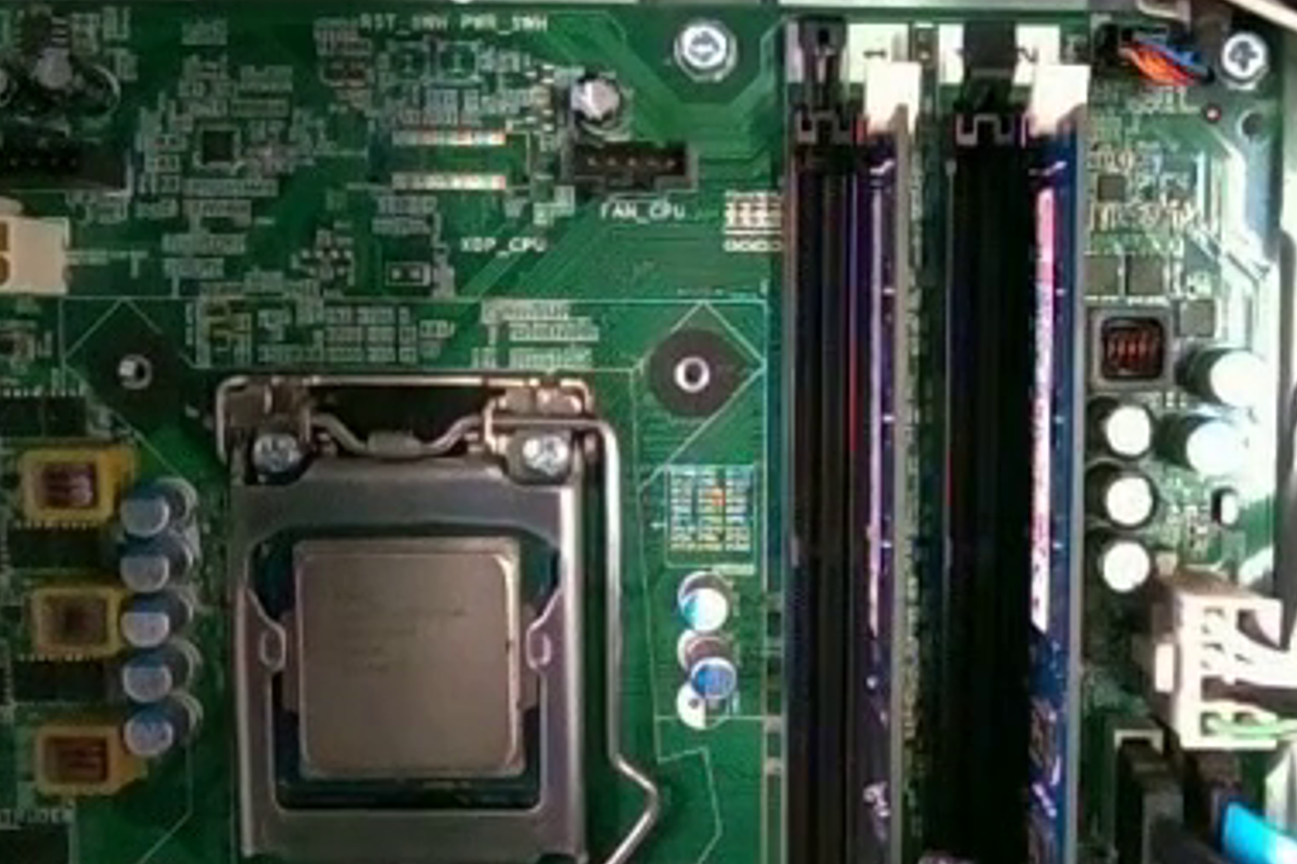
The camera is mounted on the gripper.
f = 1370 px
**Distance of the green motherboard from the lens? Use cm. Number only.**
18.2

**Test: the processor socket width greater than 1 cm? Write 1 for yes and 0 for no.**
1

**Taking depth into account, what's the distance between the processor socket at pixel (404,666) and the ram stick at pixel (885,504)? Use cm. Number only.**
6.7

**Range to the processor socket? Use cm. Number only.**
18.1

